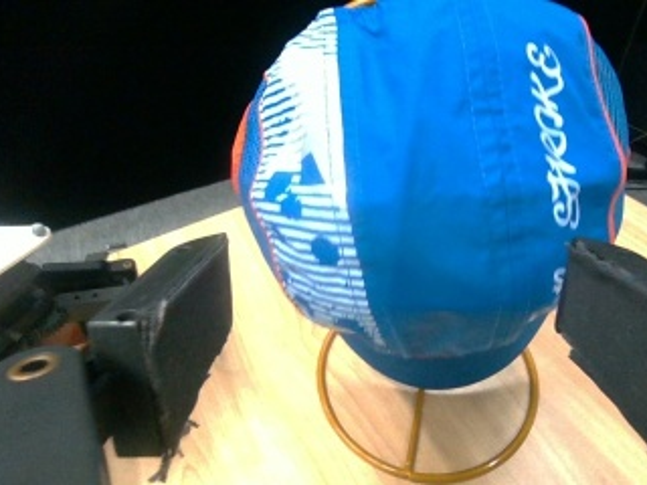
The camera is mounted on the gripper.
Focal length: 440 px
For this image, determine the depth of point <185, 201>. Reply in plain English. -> Point <185, 201> is at a depth of 1.322 metres.
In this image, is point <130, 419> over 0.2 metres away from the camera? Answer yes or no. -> No
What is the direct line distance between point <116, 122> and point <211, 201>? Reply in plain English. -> The actual distance between point <116, 122> and point <211, 201> is close to 0.319 metres.
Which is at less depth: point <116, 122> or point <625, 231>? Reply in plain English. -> Looking at point <116, 122> and point <625, 231>, the camera sits closer to point <625, 231>.
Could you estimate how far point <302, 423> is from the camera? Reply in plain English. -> The z-distance from the camera to point <302, 423> is 0.305 metres.
